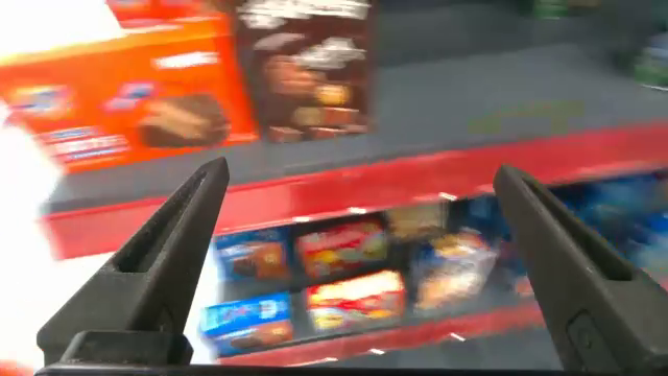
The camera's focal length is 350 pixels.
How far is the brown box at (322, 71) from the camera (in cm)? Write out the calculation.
Physical size ≈ 8.8 cm
Edges: (242, 71), (370, 71)
Size in pixels = 370 - 242 = 128 px
Distance from the camera = focal length * physical size / size in pixels = 350 * 8.8 / 128 = 24.1 cm
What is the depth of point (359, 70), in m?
0.243
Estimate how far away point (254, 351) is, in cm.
55.7
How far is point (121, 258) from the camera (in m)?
0.081
